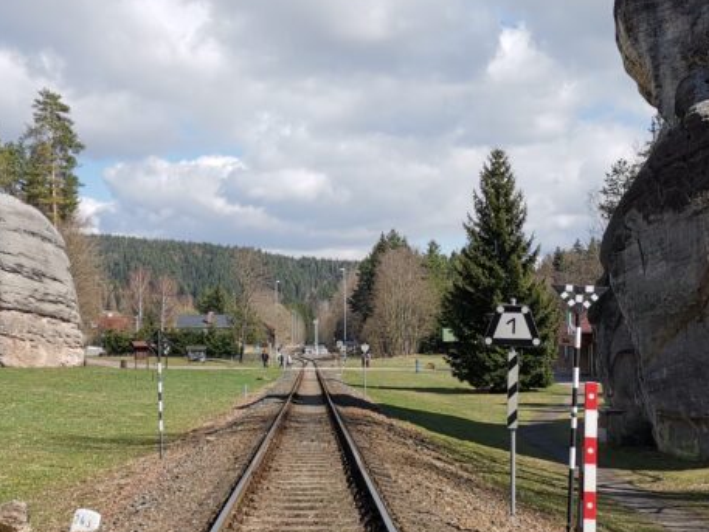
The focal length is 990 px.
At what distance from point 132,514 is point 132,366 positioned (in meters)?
54.8

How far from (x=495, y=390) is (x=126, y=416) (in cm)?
2277

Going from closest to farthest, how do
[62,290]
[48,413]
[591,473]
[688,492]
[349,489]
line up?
[591,473] < [349,489] < [688,492] < [48,413] < [62,290]

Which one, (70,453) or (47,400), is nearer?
(70,453)

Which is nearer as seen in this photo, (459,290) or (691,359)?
(691,359)

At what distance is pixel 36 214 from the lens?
5649cm

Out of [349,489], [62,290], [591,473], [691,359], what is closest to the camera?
[591,473]

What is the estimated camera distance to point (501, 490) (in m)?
15.2

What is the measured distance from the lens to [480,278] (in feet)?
143

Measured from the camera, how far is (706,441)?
20735 millimetres

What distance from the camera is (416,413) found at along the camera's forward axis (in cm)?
3250

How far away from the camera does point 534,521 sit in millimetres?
12226

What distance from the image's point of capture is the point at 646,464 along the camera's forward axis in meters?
20.9

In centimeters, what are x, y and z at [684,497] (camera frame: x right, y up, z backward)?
(526, -370, -1625)

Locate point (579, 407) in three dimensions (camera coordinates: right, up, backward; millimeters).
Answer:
(2249, -1419, -10137)

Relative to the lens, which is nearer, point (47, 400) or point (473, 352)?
point (47, 400)

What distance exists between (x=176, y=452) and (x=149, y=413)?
1140 cm

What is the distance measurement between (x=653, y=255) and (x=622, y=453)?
4655mm

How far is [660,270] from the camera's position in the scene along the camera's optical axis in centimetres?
2191

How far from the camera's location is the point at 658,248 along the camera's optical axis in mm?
22030

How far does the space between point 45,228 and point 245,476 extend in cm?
4668

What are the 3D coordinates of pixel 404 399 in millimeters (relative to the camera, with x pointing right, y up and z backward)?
(1979, -5444, -40654)

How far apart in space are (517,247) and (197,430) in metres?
22.5
